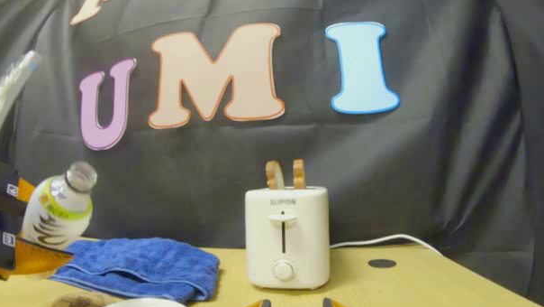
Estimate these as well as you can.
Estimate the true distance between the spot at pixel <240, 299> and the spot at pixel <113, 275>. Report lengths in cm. 22cm
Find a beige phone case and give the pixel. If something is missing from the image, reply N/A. N/A
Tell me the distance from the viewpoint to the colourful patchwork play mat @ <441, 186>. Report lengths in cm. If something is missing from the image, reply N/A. N/A
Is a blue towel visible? Yes
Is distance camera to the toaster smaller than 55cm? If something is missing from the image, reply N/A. Yes
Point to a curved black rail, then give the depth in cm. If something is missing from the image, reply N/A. N/A
